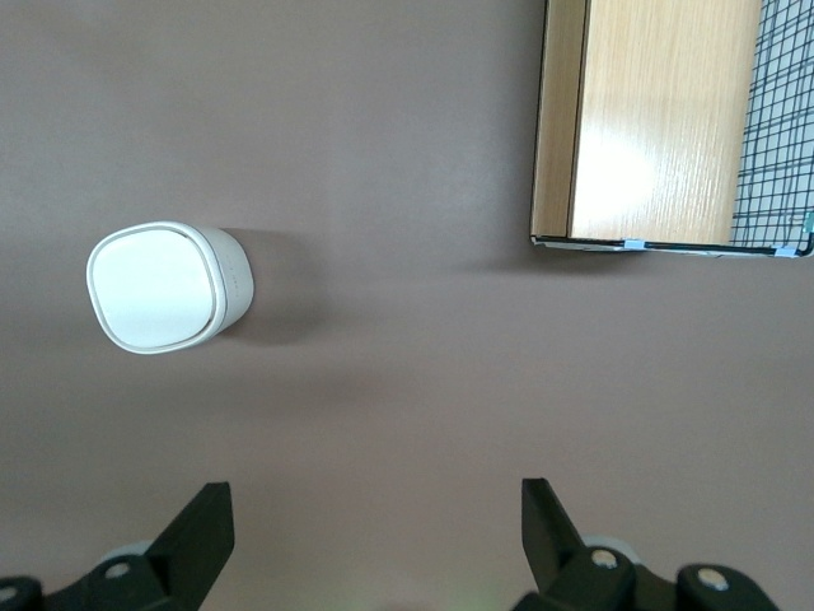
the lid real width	12.2 centimetres
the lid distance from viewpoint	48.7 centimetres
